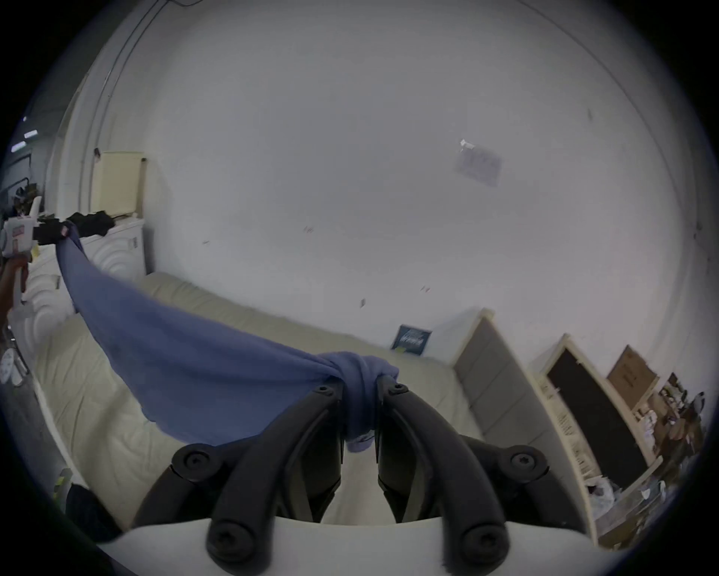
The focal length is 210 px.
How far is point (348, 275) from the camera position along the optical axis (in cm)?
101.6

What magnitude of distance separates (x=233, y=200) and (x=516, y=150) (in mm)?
1450

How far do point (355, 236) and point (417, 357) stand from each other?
696 millimetres

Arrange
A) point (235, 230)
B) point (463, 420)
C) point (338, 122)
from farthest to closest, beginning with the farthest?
point (235, 230) → point (338, 122) → point (463, 420)

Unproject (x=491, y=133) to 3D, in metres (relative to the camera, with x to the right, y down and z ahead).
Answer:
(0.603, -0.709, 0.678)

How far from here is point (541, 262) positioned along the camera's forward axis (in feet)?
2.830

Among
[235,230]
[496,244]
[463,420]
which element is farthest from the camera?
[235,230]

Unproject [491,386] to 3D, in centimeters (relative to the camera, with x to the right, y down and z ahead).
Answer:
(51.2, 38.1, 66.6)

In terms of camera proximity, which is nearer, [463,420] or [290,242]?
[463,420]

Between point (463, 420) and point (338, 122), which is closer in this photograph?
point (463, 420)

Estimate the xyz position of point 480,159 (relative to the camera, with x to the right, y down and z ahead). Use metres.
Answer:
(0.542, -0.579, 0.740)

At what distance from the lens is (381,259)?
0.970m

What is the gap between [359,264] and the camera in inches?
39.01

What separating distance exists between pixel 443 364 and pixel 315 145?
1.247 metres

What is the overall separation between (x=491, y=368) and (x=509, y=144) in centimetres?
101.5

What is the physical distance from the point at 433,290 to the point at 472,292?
0.692 ft

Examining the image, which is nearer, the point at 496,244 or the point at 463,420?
the point at 463,420

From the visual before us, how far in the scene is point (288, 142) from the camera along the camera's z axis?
31.72 inches

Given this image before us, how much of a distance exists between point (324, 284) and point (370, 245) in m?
0.302

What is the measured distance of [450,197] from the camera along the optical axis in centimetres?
82.9

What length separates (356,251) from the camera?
3.180ft

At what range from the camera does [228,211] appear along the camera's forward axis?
95.6 cm

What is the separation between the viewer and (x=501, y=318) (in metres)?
1.003
